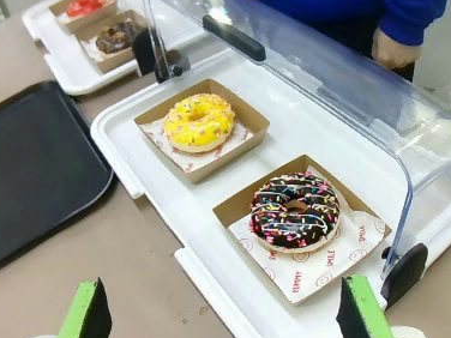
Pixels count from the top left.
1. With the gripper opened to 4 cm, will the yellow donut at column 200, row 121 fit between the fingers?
No
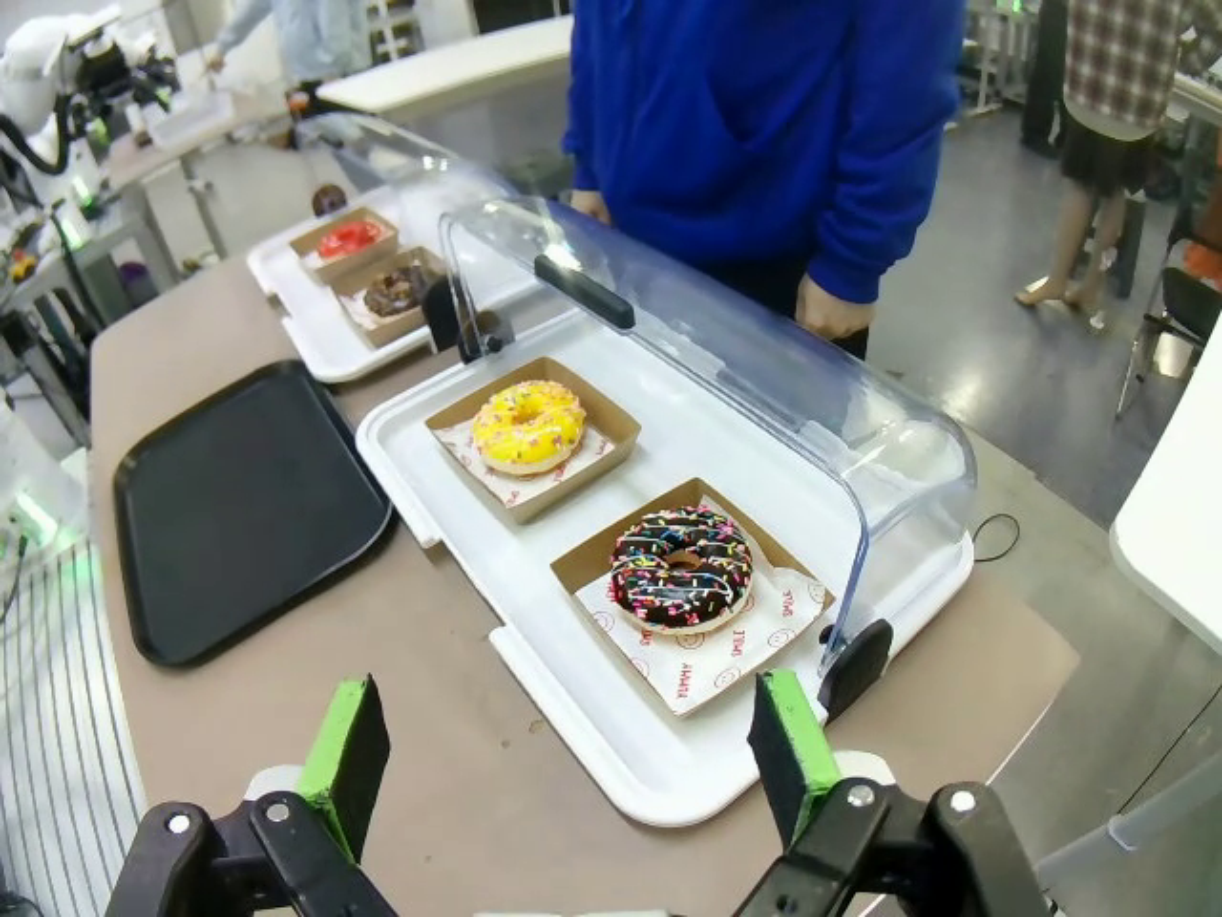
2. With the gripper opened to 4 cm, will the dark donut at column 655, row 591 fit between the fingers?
No
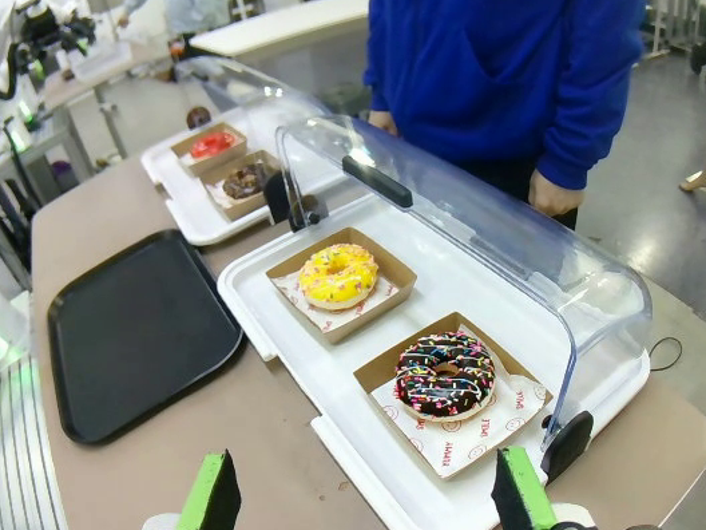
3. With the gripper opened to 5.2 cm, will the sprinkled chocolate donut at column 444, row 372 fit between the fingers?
No
